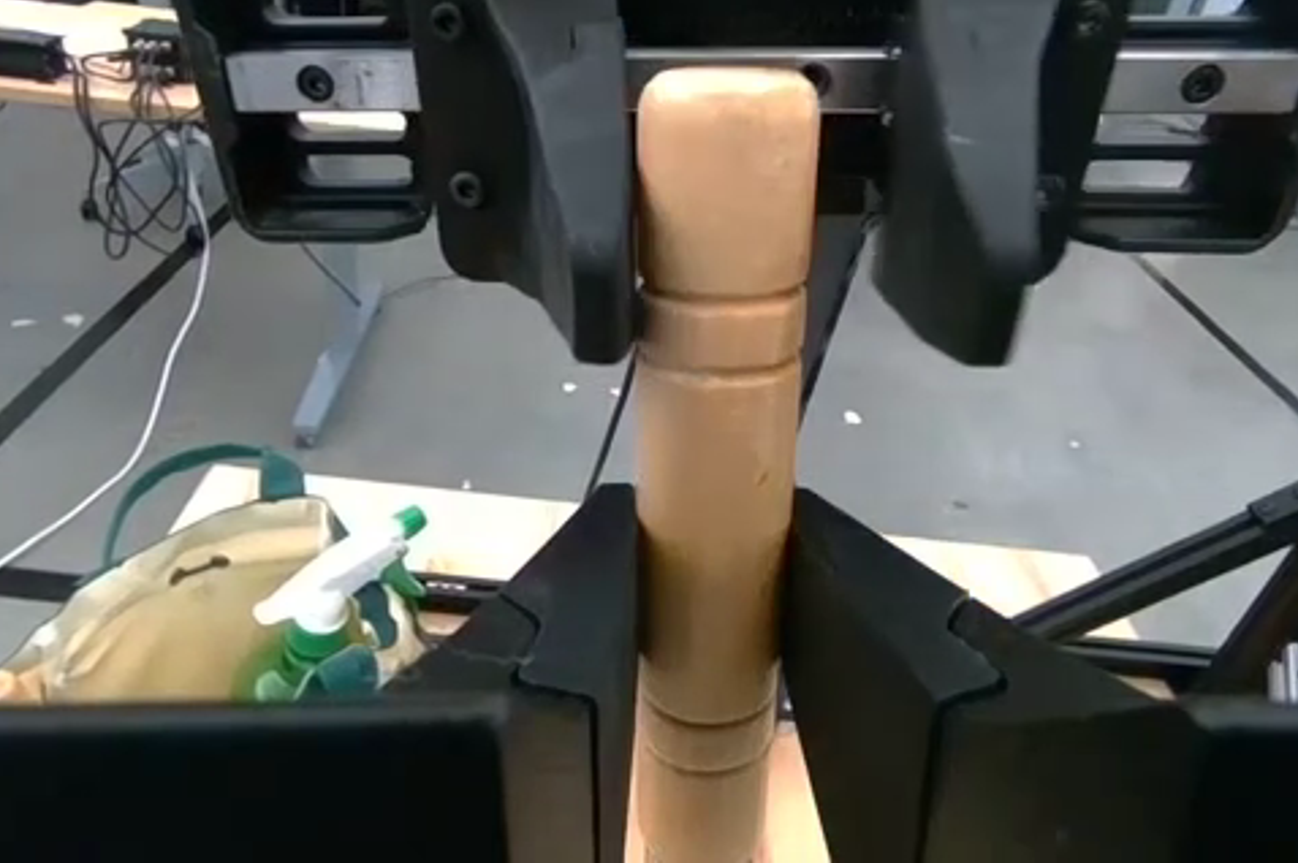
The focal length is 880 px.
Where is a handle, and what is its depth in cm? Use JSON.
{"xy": [720, 403], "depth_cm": 8.5}
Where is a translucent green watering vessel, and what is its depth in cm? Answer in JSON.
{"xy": [305, 644], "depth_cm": 43.2}
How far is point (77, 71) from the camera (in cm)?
168.9
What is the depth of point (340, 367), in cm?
228.6
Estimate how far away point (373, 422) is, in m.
2.20
